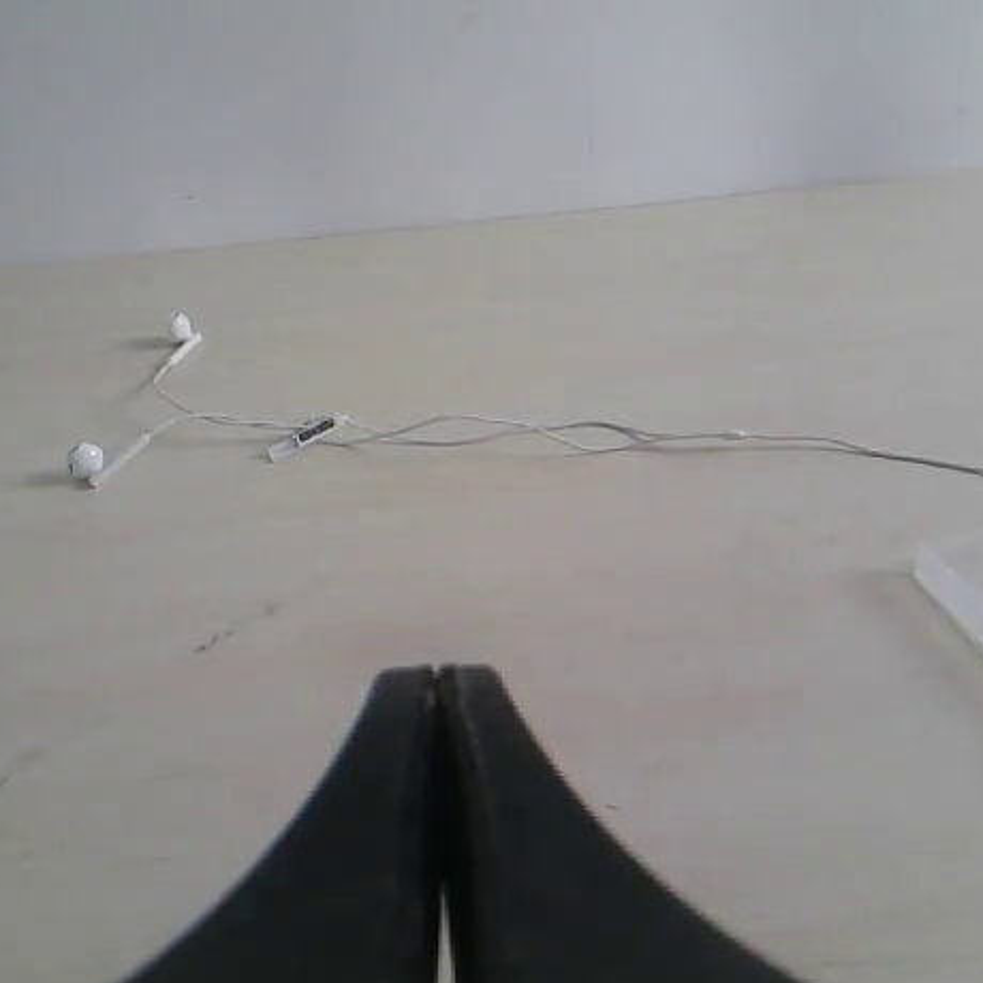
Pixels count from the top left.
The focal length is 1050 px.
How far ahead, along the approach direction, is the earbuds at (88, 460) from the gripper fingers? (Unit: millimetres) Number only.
332
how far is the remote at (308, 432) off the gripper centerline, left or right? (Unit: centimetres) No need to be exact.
left by 5
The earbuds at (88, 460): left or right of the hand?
left
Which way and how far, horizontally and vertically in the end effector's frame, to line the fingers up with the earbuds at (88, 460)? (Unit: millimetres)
left by 148 / down by 88
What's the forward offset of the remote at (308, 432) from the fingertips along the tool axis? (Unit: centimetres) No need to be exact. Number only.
36
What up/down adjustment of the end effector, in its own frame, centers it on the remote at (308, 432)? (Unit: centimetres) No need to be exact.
down by 8
